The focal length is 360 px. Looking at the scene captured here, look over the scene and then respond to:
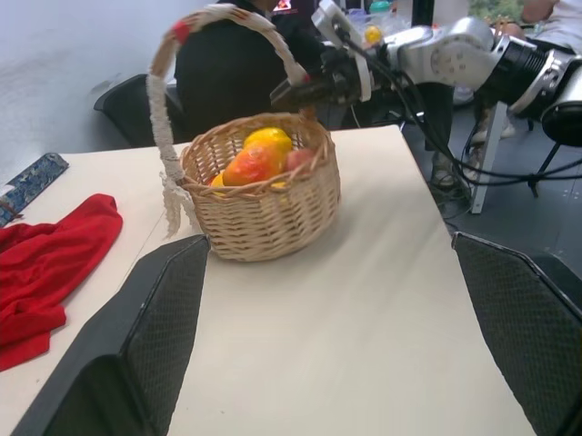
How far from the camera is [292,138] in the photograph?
0.462 m

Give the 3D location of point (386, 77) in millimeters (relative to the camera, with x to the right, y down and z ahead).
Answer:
(99, -149, 374)

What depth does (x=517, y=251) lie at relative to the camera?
78 millimetres

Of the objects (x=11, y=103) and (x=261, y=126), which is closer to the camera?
(x=261, y=126)

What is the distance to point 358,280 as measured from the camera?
0.391 meters

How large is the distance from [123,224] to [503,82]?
0.522m

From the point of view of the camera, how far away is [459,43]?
13.41 inches

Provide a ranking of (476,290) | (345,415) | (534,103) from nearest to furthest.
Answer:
1. (476,290)
2. (345,415)
3. (534,103)

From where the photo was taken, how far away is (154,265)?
7.5 cm

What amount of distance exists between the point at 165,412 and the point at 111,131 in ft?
3.280

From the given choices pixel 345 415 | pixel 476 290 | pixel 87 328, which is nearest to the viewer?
pixel 87 328

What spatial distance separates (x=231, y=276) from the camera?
1.377 ft

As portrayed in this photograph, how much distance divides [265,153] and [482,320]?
34.9 cm

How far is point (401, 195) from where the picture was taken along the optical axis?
505mm

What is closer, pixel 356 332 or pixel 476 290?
pixel 476 290

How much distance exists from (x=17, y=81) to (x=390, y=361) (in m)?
0.877

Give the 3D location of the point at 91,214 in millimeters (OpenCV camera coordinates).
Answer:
(-295, -6, 524)

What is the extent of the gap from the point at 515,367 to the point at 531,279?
20 mm

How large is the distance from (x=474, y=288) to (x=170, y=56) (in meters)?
0.316

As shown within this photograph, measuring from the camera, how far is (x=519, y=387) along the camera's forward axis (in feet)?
0.245

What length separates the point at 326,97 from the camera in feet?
1.269

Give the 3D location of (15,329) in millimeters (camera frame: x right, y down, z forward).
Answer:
(-292, 117, 373)
